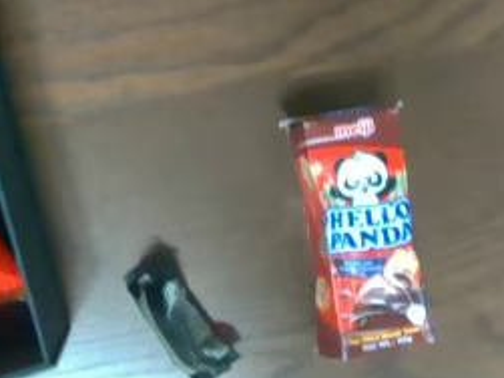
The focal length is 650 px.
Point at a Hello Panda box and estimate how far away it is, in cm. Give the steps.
Position in the image: (346, 143)
Edge pixels: (340, 111), (378, 351)
Span in the image = sqrt((378 - 340)^2 + (351 - 111)^2) = 243 px
Actual span ≈ 14.2 cm
Depth = focal length * actual span / span in the image = 650 * 14.2 / 243 = 38.0 cm
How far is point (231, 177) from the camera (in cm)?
41.4
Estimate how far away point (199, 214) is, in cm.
41.1
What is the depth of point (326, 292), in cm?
38.5
